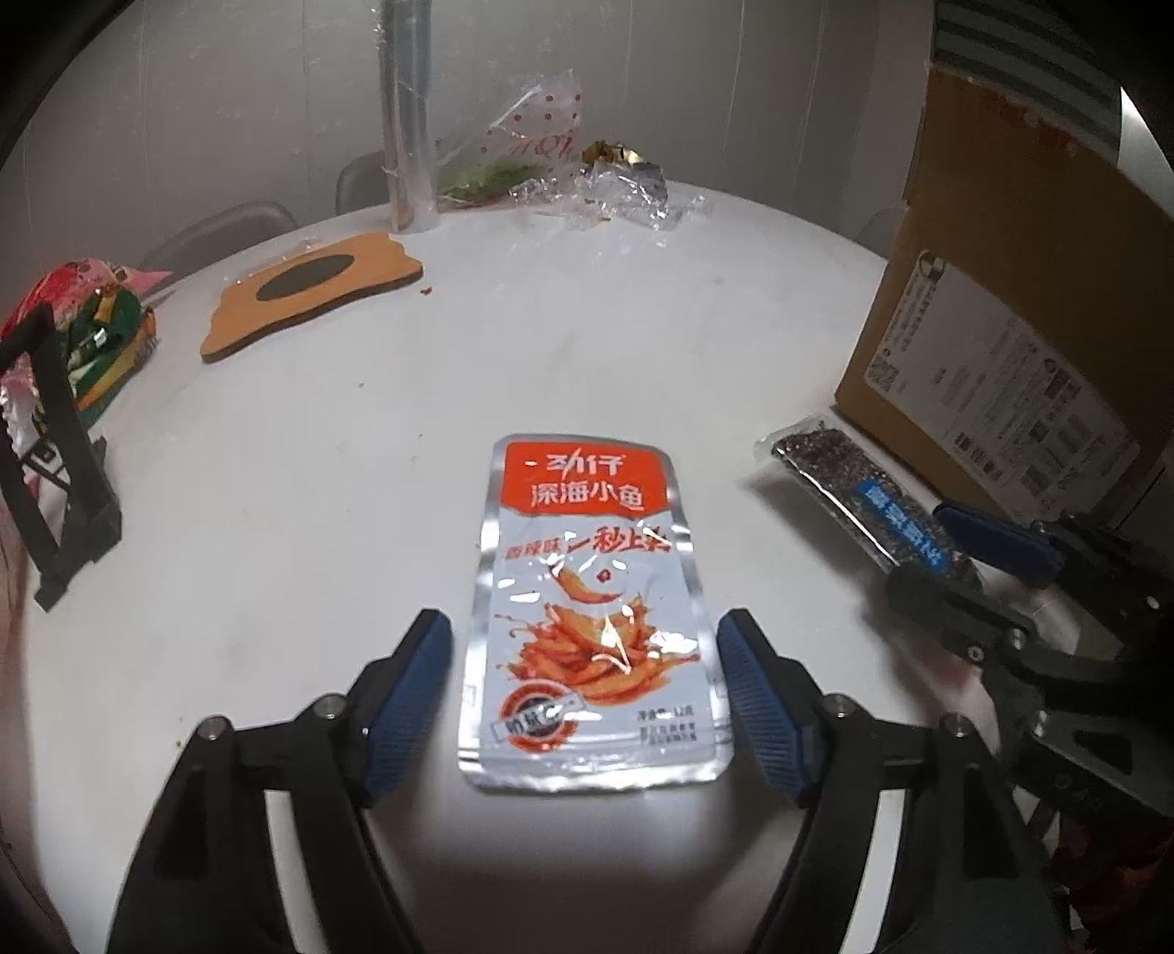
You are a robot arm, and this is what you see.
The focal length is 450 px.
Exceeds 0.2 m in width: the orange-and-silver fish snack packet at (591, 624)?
no

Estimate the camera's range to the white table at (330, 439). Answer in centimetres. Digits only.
18

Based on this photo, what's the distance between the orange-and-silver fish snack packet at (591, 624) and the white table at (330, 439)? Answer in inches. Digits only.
6

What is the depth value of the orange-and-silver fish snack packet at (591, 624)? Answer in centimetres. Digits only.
12

